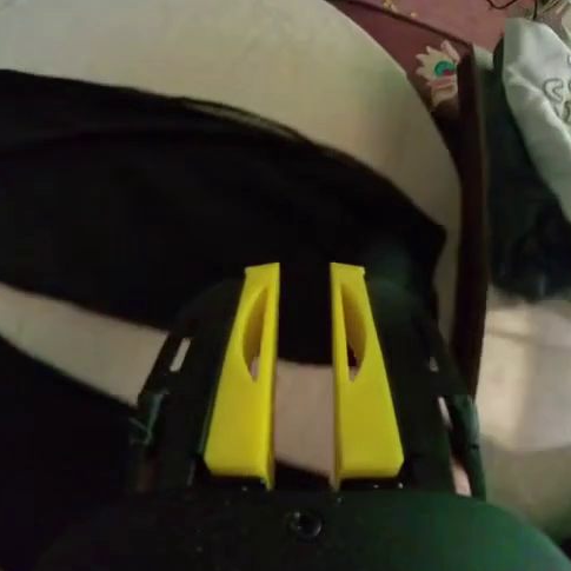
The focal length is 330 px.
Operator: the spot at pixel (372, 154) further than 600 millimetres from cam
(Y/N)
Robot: N
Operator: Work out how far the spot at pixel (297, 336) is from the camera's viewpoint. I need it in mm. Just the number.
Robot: 290
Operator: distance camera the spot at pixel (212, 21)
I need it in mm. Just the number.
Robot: 367
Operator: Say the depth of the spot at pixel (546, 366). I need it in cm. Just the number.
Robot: 25.5
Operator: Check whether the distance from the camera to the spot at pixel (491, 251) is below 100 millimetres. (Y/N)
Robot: N
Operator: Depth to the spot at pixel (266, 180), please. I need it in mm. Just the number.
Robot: 314
